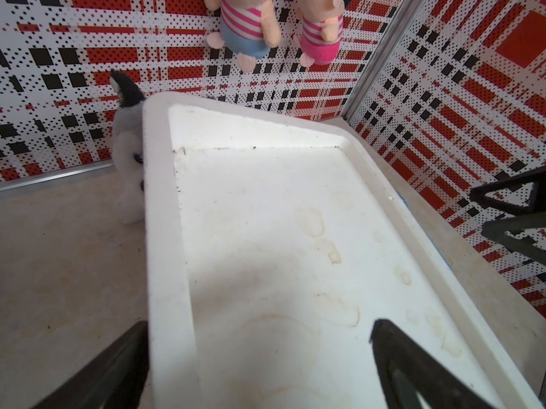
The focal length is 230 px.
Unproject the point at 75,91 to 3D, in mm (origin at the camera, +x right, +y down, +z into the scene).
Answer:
(-300, -161, 330)

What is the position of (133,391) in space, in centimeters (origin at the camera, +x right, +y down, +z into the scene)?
(-5.0, 6.3, 8.0)

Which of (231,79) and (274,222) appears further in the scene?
(231,79)

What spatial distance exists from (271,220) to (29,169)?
46.5 cm

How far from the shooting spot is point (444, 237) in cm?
61.0

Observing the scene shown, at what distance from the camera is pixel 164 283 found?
78 millimetres

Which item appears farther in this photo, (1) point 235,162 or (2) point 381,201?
(2) point 381,201

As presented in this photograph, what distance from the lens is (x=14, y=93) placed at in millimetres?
289

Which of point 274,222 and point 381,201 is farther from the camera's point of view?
point 381,201

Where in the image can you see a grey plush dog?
[127, 141]

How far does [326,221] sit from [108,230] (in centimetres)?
34.7

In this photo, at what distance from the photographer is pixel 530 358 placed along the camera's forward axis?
1.598ft

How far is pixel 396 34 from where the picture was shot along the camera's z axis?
2.016 feet

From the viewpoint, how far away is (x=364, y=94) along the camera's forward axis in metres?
0.732

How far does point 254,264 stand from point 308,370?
0.051 metres

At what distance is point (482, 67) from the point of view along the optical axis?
52.4 centimetres

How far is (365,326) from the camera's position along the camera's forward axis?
0.134m

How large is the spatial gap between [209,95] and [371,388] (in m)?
0.502
